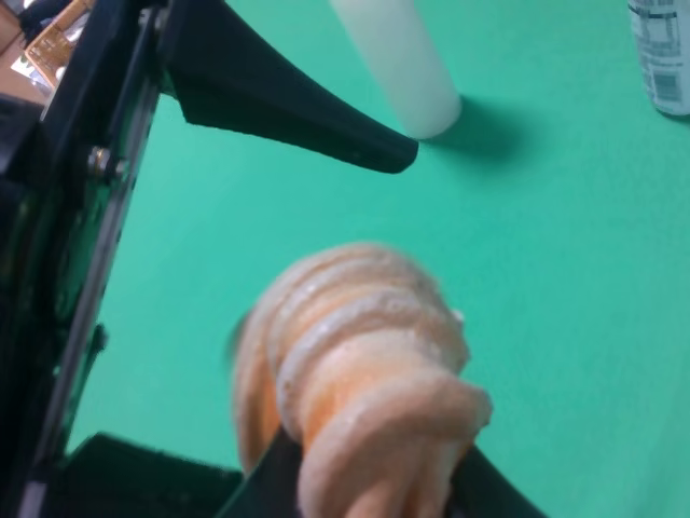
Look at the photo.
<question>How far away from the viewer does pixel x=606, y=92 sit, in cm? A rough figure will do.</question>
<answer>Approx. 47 cm.</answer>
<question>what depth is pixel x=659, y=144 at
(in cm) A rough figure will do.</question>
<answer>Approx. 42 cm.</answer>
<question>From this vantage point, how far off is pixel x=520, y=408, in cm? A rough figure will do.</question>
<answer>Approx. 36 cm.</answer>
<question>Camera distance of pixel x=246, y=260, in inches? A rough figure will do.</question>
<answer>Approx. 22 in.</answer>
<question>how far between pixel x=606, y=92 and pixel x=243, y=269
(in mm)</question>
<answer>Approx. 309 mm.</answer>
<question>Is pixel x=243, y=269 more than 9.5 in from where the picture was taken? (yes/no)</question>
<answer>Yes.</answer>
